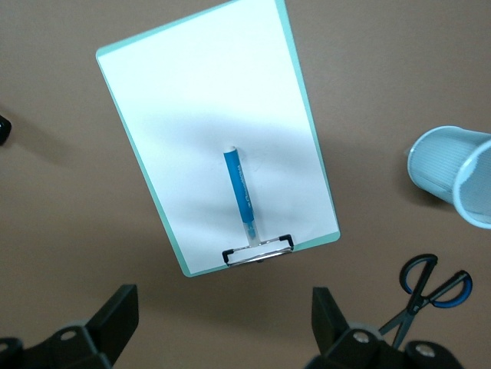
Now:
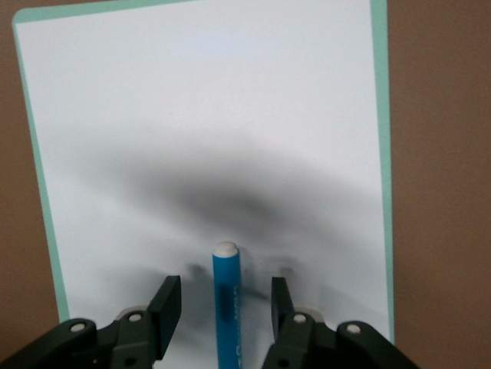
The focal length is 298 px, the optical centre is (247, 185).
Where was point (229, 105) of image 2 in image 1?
[214, 74]
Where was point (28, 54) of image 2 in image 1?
[107, 72]
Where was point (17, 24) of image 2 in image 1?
[98, 57]
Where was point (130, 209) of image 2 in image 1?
[177, 140]
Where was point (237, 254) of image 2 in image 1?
[235, 150]
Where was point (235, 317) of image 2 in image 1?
[241, 181]
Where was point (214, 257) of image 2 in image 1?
[224, 153]
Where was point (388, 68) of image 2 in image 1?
[291, 34]
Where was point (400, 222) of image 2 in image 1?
[316, 115]
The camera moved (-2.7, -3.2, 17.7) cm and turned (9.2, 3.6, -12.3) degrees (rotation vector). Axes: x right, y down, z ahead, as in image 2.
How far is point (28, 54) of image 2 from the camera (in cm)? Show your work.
In image 1: (107, 72)
Lens distortion: small
Without the rotation = (107, 72) rotated by (-9.2, -3.6, 12.3) degrees = (114, 93)
Shift in x = 114 - 28 = 86 px
Pixels from centre = 114 - 247 = -133 px
Depth = (focal length * move right - pixels from centre * move ahead) / shift = (298 * (-2.7) - (-133) * 17.7) / 86 = (-804.6 - (-2354.1)) / 86 = 1549.5 / 86 = 18.0 cm
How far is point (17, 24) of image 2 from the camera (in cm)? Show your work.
In image 1: (98, 57)
Lens distortion: small
Without the rotation = (98, 57) rotated by (-9.2, -3.6, 12.3) degrees = (109, 78)
Shift in x = 109 - 17 = 92 px
Pixels from centre = 109 - 247 = -138 px
Depth = (focal length * move right - pixels from centre * move ahead) / shift = (298 * (-2.7) - (-138) * 17.7) / 92 = (-804.6 - (-2442.6)) / 92 = 1638 / 92 = 17.8 cm
